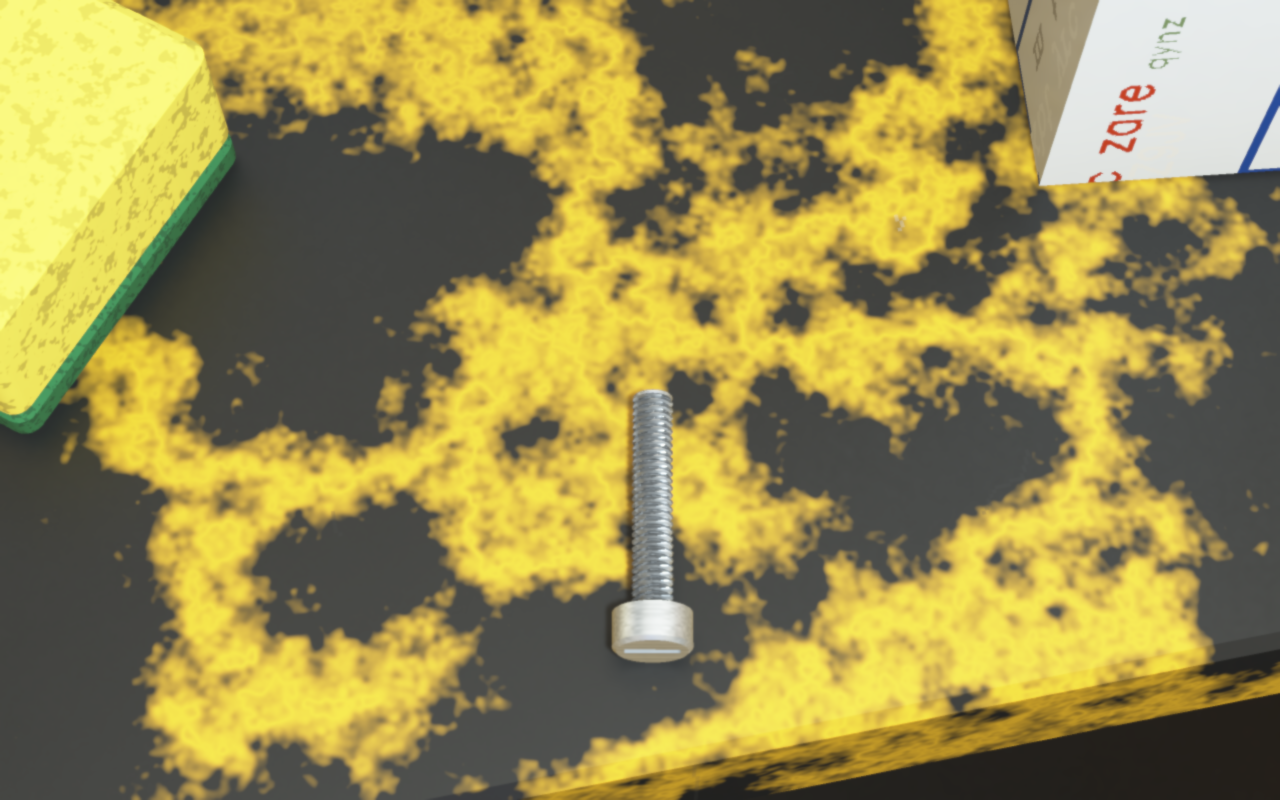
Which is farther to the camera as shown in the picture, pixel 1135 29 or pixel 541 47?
pixel 541 47

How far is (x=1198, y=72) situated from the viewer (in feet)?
1.062

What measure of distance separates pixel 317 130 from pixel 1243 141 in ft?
0.471

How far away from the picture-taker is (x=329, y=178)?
1.156 ft

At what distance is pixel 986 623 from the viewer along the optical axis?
12.69 inches

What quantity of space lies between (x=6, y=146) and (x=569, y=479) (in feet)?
0.306

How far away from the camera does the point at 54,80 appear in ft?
1.059

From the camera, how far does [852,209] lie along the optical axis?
0.350 meters

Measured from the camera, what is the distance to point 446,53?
36.2cm

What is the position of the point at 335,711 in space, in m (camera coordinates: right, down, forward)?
(-0.043, 0.044, 0.317)

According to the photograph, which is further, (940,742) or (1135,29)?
(940,742)

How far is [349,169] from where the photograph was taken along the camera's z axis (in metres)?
0.353

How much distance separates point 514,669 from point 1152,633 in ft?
0.299

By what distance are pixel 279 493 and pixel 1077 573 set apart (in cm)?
11.7

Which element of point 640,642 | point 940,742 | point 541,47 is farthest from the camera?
point 541,47

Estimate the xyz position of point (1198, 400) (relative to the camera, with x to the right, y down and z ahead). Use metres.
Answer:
(0.084, 0.000, 0.337)

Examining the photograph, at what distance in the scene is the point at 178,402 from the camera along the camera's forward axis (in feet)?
1.104

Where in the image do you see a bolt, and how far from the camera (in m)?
[652,604], 0.311 m
